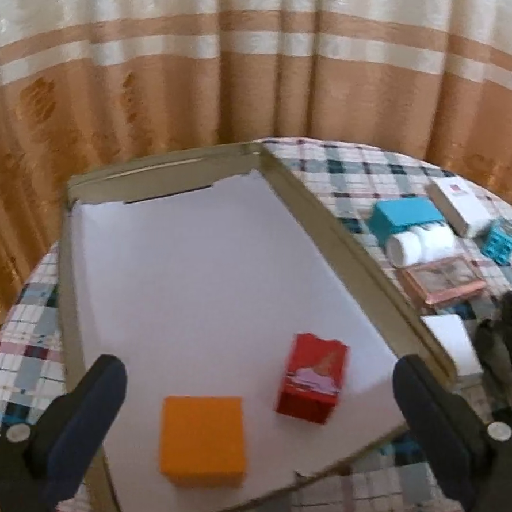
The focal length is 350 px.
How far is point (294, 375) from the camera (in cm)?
17.7
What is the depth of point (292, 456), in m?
0.172
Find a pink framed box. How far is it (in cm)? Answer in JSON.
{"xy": [443, 279], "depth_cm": 26.4}
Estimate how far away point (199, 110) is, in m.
0.479
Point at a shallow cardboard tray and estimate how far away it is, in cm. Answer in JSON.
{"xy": [329, 222], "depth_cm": 26.5}
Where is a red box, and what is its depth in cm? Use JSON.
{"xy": [313, 379], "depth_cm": 17.5}
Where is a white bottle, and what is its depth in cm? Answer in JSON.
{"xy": [421, 245], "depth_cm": 27.7}
